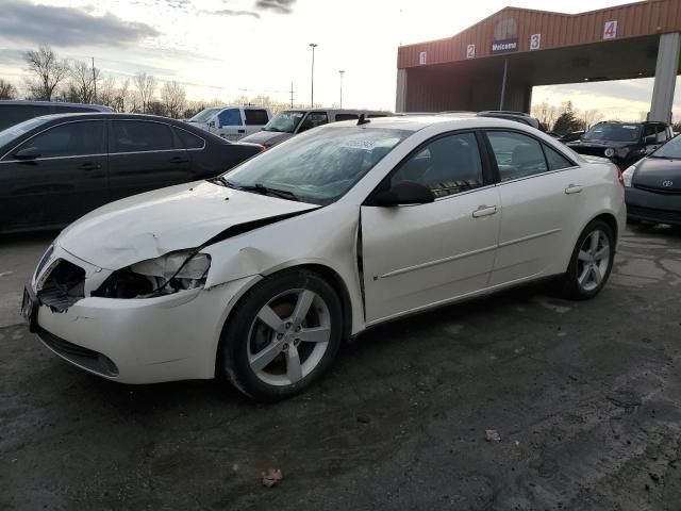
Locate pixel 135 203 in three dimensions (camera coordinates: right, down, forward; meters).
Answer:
(-1.30, -0.33, 3.57)

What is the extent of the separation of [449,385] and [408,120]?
1945mm

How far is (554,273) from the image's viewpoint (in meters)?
4.55

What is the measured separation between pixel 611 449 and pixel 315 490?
1.44 meters

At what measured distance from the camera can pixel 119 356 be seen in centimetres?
266

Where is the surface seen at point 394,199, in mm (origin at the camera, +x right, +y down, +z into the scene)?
(316, -328, 3309)

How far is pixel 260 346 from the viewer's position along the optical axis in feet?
9.90

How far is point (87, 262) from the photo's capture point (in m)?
2.87

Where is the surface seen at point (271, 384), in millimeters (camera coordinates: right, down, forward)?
(-368, 694, 3023)

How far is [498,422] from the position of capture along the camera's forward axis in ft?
9.64

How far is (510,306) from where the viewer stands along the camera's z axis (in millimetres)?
4730

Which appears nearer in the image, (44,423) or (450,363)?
(44,423)

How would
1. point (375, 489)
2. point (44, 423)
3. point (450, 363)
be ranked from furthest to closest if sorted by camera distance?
point (450, 363) > point (44, 423) > point (375, 489)

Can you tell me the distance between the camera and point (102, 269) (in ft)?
9.08

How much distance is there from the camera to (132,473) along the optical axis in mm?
2480

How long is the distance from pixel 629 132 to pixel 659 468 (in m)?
13.8

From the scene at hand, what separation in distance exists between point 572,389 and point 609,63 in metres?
34.1

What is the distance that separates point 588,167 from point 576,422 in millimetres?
2570

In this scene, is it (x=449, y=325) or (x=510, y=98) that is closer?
(x=449, y=325)

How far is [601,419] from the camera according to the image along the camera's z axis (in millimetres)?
2973

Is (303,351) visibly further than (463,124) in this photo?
No

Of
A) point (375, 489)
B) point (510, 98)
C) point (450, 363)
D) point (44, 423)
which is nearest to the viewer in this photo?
point (375, 489)

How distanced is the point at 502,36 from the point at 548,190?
2651cm
